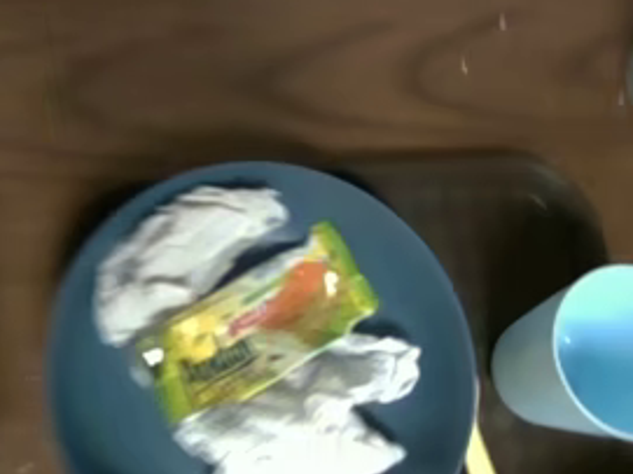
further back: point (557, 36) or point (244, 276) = point (557, 36)
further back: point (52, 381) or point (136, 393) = point (136, 393)
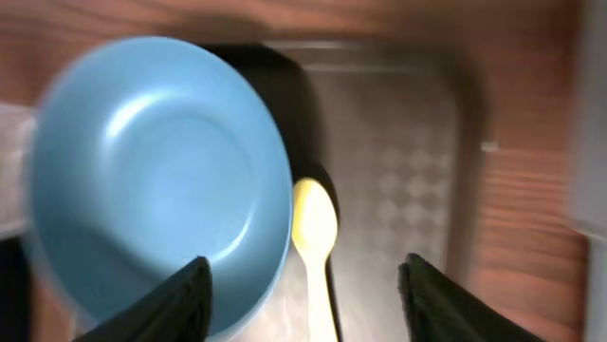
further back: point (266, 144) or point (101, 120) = point (101, 120)
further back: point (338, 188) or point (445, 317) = point (338, 188)
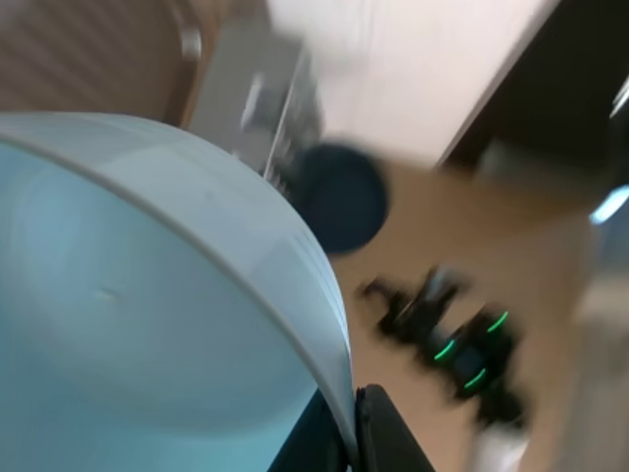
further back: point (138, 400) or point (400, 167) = point (400, 167)
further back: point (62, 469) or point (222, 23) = point (222, 23)
